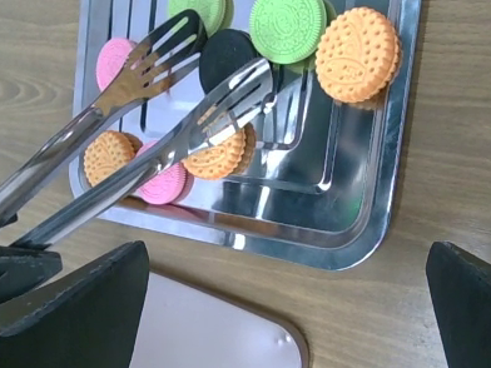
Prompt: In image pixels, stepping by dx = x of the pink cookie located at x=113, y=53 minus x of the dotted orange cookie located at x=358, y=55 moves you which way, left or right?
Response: left

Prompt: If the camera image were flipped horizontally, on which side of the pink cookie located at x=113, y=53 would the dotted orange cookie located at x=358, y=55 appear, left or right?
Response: left

